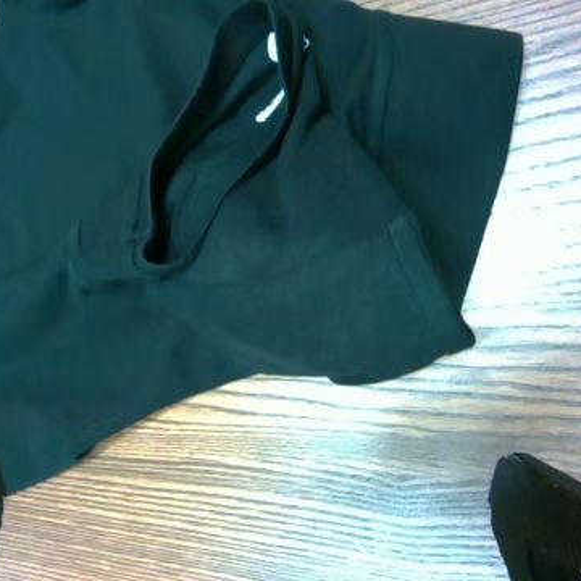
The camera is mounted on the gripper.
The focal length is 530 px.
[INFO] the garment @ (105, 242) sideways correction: Left 7 cm
